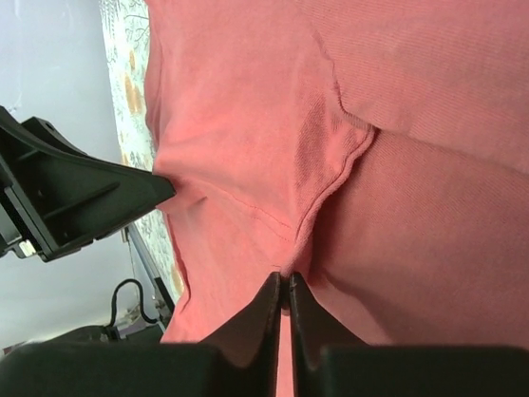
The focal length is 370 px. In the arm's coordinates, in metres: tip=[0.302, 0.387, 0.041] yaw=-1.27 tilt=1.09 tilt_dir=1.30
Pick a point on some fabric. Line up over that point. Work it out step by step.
Fabric: pixel (390, 151)
Spot straight below the gripper: (329, 267)
Error right in the picture ≈ 0.029 m
Error up in the picture ≈ 0.053 m
Picture right, in the arm's axes = (cos(yaw), sin(yaw)) = (cos(-1.27), sin(-1.27)) = (0.296, -0.955)
Picture up, in the arm's axes = (-sin(yaw), cos(yaw)) = (0.955, 0.296)
Move = error right × picture right + error up × picture up = 0.029 × (0.296, -0.955) + 0.053 × (0.955, 0.296) = (0.059, -0.012) m
Target = tip + move = (0.302, 0.387) + (0.059, -0.012) = (0.361, 0.375) m
Length of the move = √(0.059² + (-0.012)²) = 0.060 m
Lined up before moving (within 0.02 m)? 0.060 ≥ 0.02, so no
